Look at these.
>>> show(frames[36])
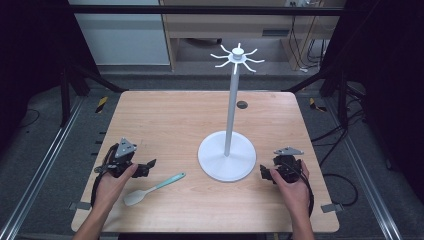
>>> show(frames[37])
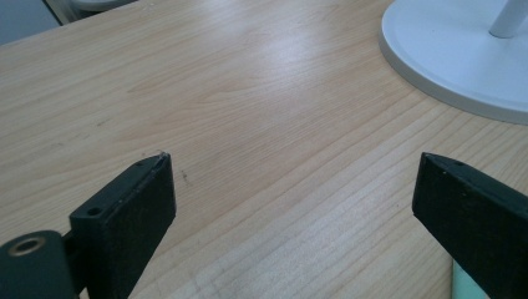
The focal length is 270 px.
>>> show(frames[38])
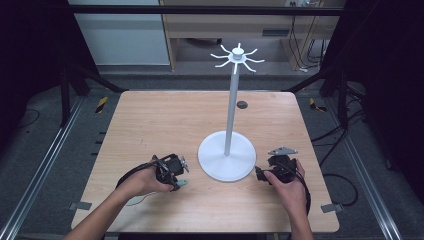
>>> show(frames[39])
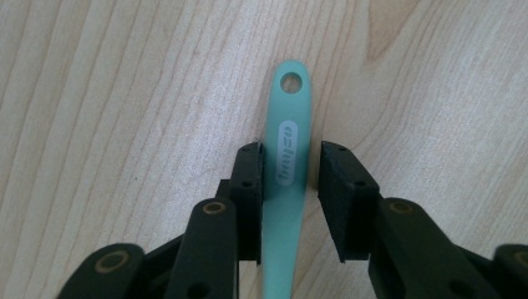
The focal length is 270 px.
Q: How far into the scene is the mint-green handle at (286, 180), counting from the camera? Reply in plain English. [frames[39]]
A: Relative to the camera, the mint-green handle at (286, 180) sits at a depth of 3.6 inches.
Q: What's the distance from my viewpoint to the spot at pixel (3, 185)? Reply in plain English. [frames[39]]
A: The spot at pixel (3, 185) sits 4.5 inches from the camera.
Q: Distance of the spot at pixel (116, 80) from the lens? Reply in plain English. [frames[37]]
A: The distance between the lens and the spot at pixel (116, 80) is 10.4 inches.
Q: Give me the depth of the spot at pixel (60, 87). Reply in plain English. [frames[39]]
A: By my estimate, the spot at pixel (60, 87) is 4.3 inches from the camera.
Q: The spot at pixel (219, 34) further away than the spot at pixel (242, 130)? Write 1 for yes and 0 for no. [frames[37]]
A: 1
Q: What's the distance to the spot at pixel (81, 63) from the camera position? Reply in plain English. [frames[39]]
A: Measured from the camera, the spot at pixel (81, 63) is 4.2 inches away.
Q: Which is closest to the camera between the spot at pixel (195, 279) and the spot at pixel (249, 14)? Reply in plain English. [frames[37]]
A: Comparing how far the spot at pixel (195, 279) and the spot at pixel (249, 14) are from the camera, the nearer is the spot at pixel (195, 279).
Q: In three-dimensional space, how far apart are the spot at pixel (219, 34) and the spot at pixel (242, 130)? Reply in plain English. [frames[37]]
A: The spot at pixel (242, 130) lies at a distance from the spot at pixel (219, 34) of about 5.7 inches.
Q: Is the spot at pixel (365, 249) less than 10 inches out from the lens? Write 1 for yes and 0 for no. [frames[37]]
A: 1
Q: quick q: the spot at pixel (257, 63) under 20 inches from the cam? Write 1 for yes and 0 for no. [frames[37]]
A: 1
